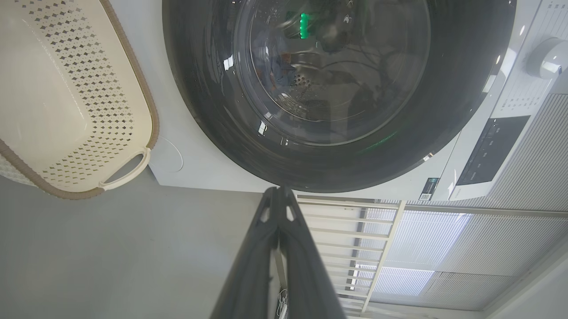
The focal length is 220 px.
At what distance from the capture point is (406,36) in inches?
11.84

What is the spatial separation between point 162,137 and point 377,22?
454 millimetres

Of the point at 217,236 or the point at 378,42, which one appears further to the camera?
the point at 217,236

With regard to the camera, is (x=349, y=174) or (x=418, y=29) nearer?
(x=418, y=29)

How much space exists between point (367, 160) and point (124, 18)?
46.3cm

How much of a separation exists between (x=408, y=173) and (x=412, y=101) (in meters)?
0.15

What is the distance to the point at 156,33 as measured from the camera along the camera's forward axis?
0.34m

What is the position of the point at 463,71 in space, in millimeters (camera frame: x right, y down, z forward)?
(237, -111, 277)

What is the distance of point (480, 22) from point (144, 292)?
32.24 inches

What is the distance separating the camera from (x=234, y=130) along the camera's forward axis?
0.38 meters

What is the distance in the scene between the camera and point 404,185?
0.43 metres

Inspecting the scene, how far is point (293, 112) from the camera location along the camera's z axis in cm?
40.3

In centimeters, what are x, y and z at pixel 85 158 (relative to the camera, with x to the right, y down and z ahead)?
(-35.2, 0.7, 36.9)

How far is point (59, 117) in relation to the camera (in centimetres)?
35.4

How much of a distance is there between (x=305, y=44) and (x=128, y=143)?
0.37 metres

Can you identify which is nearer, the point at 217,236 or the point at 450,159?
the point at 450,159

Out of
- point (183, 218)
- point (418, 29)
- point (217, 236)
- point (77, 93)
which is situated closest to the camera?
point (418, 29)

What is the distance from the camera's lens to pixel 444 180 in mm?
411

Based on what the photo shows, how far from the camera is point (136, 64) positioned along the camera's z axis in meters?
0.36

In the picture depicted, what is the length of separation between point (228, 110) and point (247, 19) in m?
0.14

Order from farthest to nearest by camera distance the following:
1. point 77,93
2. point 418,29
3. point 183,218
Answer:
point 183,218, point 77,93, point 418,29

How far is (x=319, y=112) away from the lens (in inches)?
15.58

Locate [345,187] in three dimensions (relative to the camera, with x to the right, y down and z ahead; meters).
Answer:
(0.115, 0.061, 0.403)
